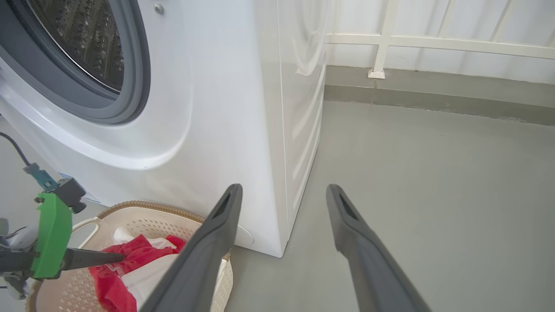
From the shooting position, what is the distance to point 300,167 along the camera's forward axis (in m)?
0.418

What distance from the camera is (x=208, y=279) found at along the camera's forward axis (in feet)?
0.205

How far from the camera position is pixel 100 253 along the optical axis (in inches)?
11.05

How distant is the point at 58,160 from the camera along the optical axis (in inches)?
17.81

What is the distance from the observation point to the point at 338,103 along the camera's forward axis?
2.902ft

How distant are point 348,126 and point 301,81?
0.524 meters

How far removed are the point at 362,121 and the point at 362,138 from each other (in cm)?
9.8

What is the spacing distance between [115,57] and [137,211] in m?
0.361

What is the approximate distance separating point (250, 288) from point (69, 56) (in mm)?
547

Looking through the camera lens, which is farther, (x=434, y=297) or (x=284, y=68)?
(x=434, y=297)

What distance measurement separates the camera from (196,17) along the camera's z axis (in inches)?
6.23

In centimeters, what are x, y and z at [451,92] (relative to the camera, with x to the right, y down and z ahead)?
(68.0, -24.4, 80.2)

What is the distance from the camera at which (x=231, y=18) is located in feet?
0.497

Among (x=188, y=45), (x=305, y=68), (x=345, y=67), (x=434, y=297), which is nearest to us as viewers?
(x=188, y=45)

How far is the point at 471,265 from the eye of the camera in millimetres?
402

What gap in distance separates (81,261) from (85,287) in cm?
18.4

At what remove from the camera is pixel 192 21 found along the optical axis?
16.2cm

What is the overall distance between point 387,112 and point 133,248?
883mm

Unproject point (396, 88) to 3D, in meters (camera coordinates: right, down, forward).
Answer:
(0.481, -0.267, 0.842)

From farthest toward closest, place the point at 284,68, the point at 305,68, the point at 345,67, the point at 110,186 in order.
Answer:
the point at 345,67 → the point at 110,186 → the point at 305,68 → the point at 284,68

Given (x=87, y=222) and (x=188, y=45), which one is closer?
(x=188, y=45)

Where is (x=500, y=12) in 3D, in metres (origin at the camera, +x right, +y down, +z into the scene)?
(0.789, -0.502, 0.685)

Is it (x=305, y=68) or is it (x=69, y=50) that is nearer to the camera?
(x=305, y=68)
